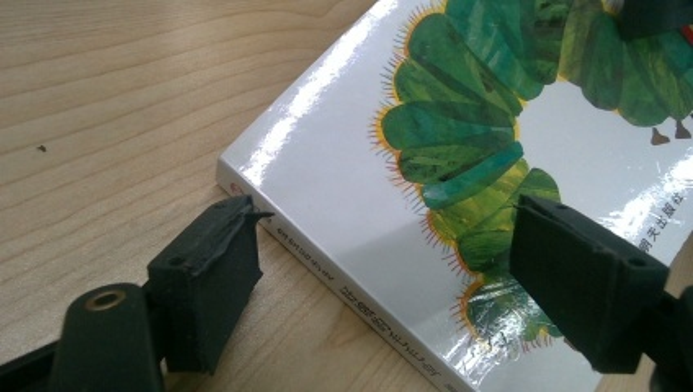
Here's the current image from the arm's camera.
estimated depth of the green caterpillar at (x=466, y=139) - 118 millimeters.
range the point at (x=281, y=216) to the green caterpillar at (x=466, y=139) - 66 millimeters.
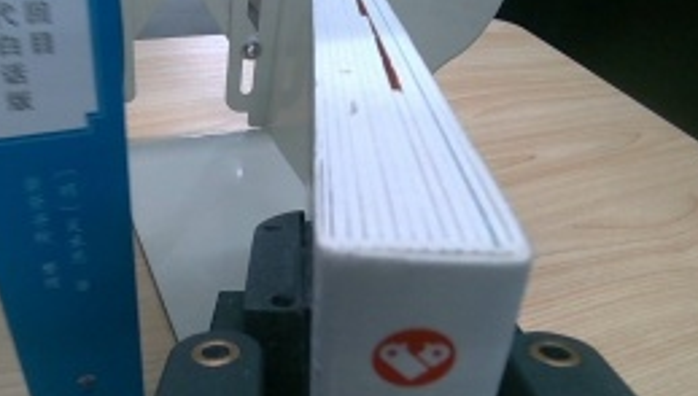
estimated depth of the white book at (x=408, y=241) - 55 millimeters.
range the white book at (x=408, y=241) to the point at (x=84, y=74) - 64 millimeters.
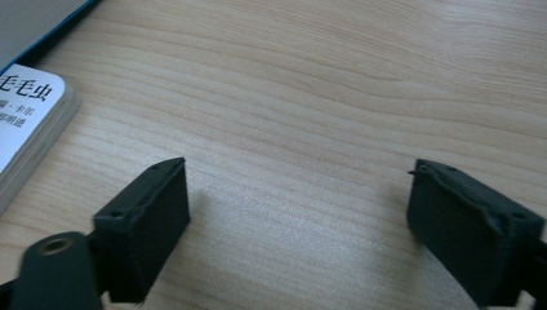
estimated depth of the white book at (x=26, y=122) - 105 millimeters.
range the point at (x=306, y=30) to the white book at (x=26, y=122) - 127 millimeters.
